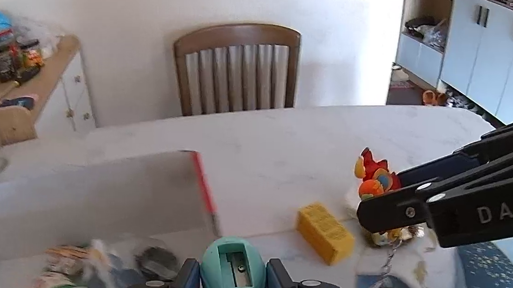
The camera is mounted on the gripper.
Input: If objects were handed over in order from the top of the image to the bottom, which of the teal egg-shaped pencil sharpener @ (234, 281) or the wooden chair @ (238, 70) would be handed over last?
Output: the teal egg-shaped pencil sharpener
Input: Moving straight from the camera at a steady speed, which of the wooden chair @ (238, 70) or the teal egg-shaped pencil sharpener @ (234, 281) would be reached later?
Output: the wooden chair
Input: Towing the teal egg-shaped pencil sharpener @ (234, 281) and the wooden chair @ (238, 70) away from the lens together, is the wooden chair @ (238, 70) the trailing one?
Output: no
